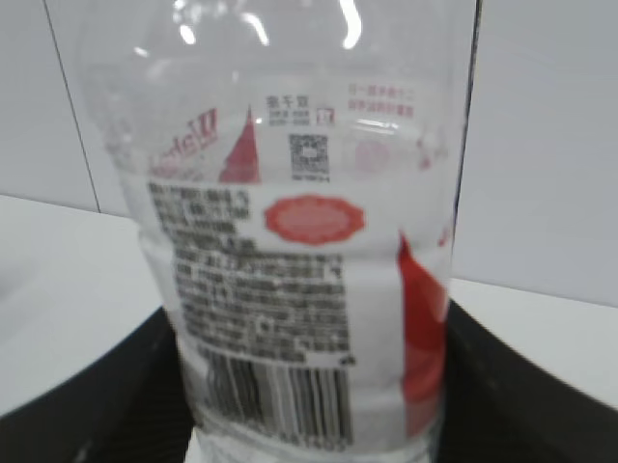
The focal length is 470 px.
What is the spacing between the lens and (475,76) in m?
0.333

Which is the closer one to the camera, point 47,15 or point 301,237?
point 301,237

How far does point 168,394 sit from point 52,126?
487mm

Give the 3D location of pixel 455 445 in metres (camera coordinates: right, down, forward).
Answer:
(0.026, 0.042, 0.086)

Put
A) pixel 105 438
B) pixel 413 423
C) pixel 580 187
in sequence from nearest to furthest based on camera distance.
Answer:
pixel 105 438, pixel 413 423, pixel 580 187

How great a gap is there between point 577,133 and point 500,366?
0.302 metres

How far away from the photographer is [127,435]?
0.230ft

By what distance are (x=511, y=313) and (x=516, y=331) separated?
0.021m

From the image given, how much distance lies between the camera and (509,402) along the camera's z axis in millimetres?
68

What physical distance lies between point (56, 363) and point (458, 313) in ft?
1.051

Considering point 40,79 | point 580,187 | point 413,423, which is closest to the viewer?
point 413,423

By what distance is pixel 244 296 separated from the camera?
0.072 metres

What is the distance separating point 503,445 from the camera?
0.064m

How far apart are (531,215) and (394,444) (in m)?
0.323

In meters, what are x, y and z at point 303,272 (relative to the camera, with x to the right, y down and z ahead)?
(-0.001, 0.009, 0.070)

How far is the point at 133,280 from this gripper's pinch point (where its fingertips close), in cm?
34.0

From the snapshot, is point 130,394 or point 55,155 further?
point 55,155

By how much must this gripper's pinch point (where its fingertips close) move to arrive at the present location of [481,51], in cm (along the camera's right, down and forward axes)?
(11.7, -13.6, 20.4)

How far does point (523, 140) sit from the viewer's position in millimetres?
343

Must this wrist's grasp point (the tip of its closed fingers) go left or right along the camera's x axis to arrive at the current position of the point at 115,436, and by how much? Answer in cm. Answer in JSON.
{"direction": "left", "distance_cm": 2.6}

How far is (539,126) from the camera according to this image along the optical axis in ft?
1.099

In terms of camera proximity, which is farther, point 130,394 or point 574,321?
point 574,321

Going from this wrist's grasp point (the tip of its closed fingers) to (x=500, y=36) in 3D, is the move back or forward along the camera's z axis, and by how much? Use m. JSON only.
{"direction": "forward", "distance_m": 0.196}

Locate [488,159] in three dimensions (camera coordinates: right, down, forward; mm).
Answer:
(133, -41, 359)

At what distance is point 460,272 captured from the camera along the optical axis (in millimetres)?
418

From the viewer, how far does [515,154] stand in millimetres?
350

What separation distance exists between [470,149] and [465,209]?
52mm
